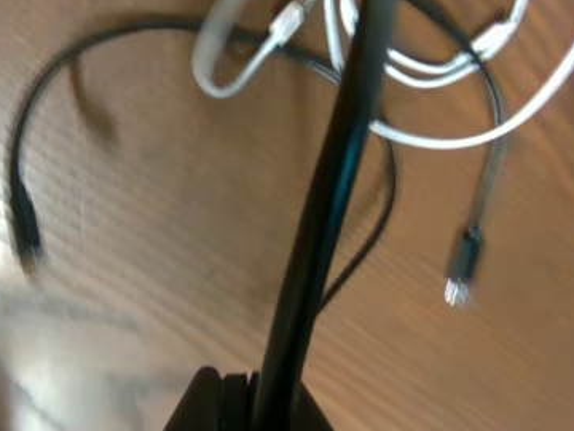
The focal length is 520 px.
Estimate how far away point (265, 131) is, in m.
0.24
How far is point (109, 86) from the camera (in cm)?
22.1
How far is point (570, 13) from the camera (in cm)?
26.3
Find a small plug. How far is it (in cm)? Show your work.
Location: (471, 241)
Edges: (452, 305), (473, 227)
Span in pixels = √((473 − 452)² + (305 − 227)²) = 81 px
Real span ≈ 4.8 cm
Depth = focal length × real span / span in pixels = 520 × 4.8 / 81 = 30.8 cm
